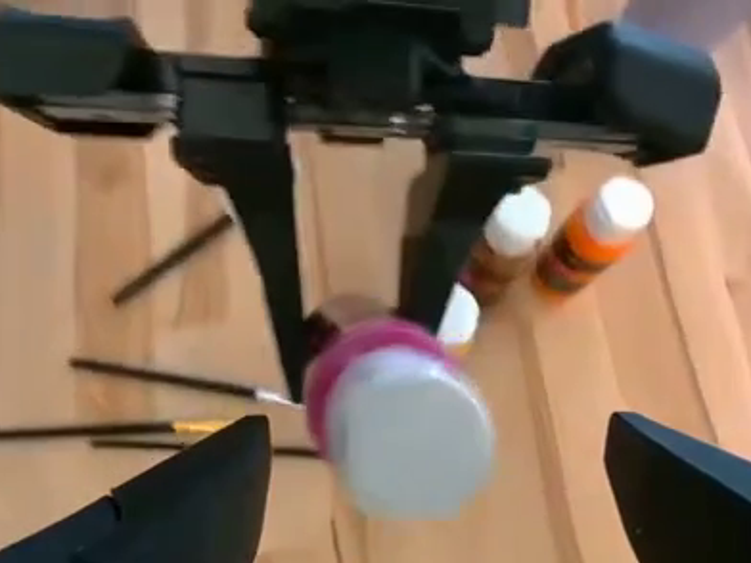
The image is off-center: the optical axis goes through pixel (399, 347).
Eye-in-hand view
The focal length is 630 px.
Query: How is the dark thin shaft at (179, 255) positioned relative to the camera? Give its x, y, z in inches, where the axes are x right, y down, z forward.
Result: (-5.1, -1.9, 14.5)
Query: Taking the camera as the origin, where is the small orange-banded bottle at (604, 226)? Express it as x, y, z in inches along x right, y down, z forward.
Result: (4.0, -2.1, 11.9)
